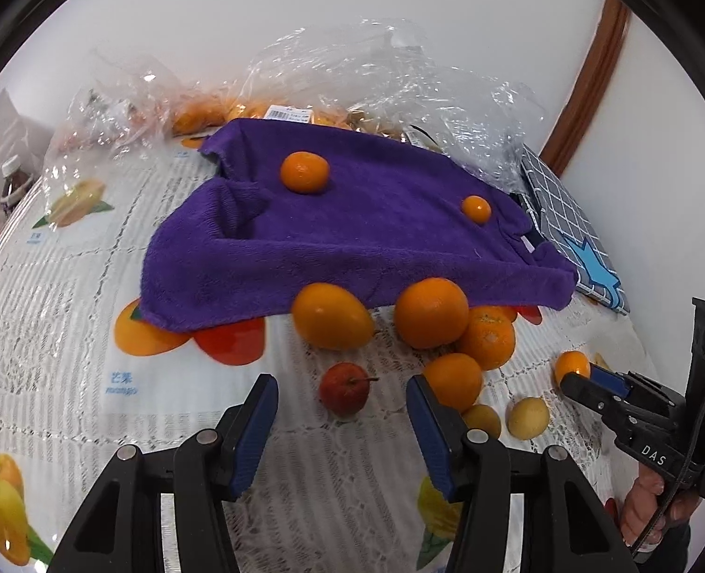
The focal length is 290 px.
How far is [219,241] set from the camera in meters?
0.122

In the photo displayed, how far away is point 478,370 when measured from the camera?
0.132 meters

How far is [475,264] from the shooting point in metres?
0.179

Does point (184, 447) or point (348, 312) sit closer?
point (184, 447)

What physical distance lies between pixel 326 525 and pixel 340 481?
2.1 cm

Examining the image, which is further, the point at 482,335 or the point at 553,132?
the point at 553,132

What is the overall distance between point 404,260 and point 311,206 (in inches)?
3.91

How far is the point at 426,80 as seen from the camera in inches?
12.98

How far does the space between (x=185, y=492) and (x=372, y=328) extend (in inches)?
4.47

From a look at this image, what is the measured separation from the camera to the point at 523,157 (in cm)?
40.0

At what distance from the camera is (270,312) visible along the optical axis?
0.485 feet

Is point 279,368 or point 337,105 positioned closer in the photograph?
point 279,368

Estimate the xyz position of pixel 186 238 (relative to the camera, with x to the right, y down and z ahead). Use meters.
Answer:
(-0.080, -0.025, 0.122)

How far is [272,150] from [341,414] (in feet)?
0.819

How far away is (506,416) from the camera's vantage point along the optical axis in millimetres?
149

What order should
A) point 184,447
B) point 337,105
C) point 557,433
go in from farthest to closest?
point 337,105
point 557,433
point 184,447

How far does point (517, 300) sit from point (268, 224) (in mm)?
212

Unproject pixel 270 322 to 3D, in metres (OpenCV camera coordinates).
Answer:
(-0.043, 0.019, 0.147)

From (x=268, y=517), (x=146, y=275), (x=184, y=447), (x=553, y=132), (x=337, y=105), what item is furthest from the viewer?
(x=553, y=132)

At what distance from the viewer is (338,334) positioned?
132mm

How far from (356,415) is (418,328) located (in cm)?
5.3

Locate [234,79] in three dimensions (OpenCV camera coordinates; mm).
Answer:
(-156, -287, 293)

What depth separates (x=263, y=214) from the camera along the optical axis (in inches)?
7.76
